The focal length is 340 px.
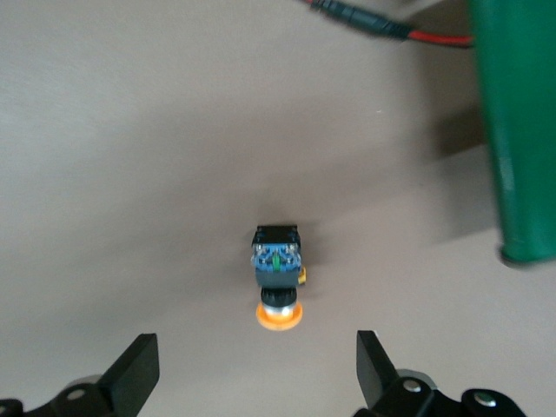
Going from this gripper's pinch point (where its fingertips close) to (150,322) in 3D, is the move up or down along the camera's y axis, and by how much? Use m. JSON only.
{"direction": "down", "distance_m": 0.042}

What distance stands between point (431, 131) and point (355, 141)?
0.05 metres

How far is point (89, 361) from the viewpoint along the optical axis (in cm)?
34.4

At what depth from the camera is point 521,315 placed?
0.989 ft

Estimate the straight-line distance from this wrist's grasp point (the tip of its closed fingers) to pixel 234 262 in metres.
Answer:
0.12

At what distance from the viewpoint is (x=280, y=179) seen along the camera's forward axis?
24.8cm

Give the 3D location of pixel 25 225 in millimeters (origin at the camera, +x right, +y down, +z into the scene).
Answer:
(-207, 11, 271)

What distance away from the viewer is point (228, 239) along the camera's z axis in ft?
0.90

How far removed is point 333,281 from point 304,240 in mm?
49

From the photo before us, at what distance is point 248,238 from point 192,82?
122 mm

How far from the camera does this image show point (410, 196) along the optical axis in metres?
0.25

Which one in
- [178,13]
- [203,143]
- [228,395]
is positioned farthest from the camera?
[228,395]

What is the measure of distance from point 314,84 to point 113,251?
0.685 ft

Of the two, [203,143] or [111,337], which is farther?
[111,337]

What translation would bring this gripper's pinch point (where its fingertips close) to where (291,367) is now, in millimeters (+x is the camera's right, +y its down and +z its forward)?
(21, 96, 176)

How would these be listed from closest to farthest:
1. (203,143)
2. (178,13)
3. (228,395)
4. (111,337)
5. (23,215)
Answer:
(178,13) < (203,143) < (23,215) < (111,337) < (228,395)

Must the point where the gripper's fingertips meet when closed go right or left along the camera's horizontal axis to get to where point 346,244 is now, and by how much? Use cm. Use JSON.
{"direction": "right", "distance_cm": 6.3}

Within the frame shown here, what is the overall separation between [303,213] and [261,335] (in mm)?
137

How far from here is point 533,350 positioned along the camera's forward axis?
32.0 cm

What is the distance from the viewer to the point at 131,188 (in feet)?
0.83

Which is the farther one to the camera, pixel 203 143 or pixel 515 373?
pixel 515 373

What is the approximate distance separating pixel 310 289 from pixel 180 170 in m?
0.15

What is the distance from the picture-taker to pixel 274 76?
0.21 m

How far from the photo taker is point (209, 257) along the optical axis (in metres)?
0.28

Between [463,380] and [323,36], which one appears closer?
[323,36]

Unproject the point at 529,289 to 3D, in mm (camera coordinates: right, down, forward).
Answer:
(215, 67, 288)

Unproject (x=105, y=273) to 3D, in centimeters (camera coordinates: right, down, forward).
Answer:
(-15.2, 5.3, 29.1)
